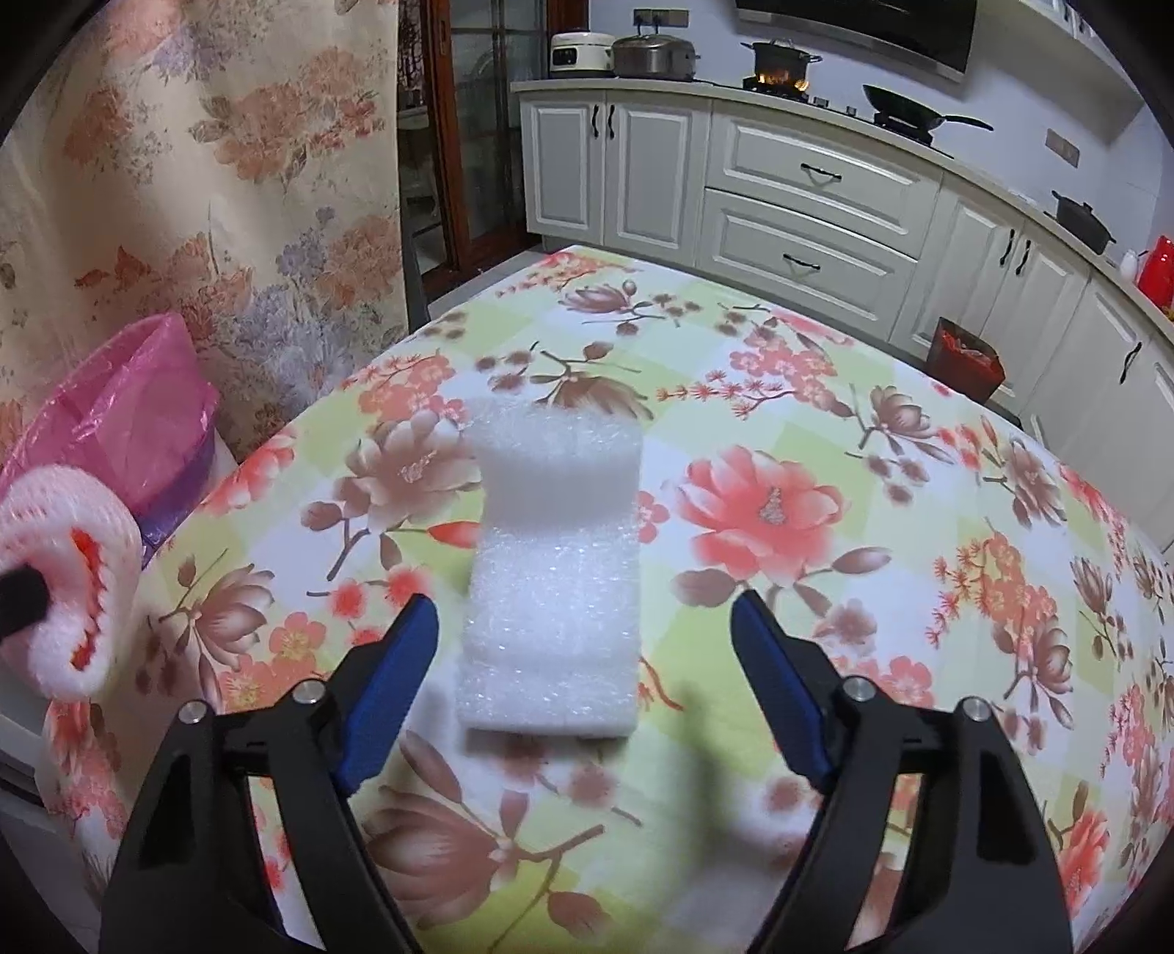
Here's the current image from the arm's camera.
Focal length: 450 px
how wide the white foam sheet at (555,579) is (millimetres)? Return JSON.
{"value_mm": 50}
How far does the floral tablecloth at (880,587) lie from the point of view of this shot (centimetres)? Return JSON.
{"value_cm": 15.8}
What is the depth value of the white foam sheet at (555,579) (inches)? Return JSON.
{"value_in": 5.1}
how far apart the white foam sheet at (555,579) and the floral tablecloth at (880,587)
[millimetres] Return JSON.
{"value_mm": 138}
